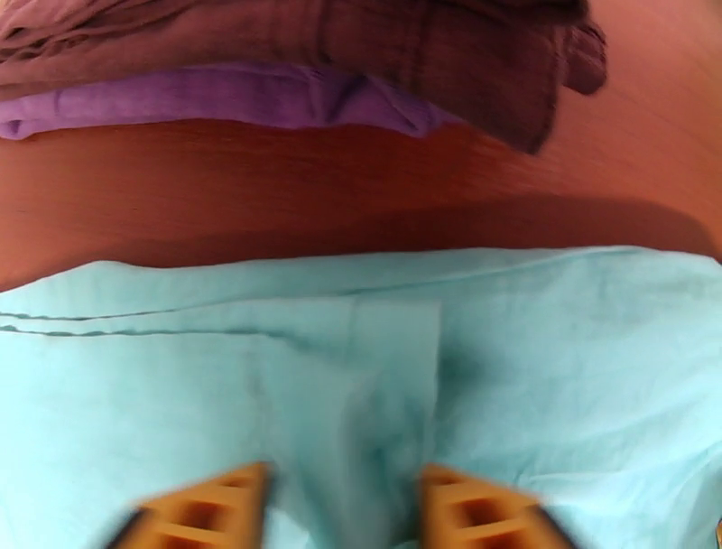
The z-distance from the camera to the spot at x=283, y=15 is 63 millimeters.
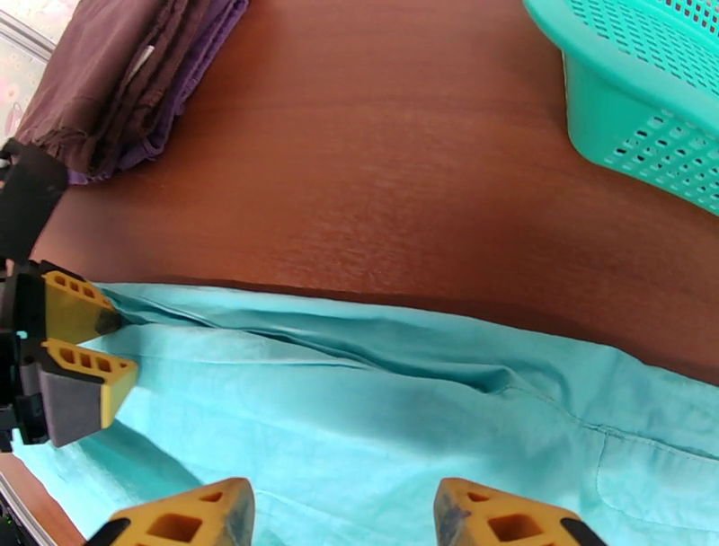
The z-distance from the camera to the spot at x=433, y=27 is 187 millimeters.
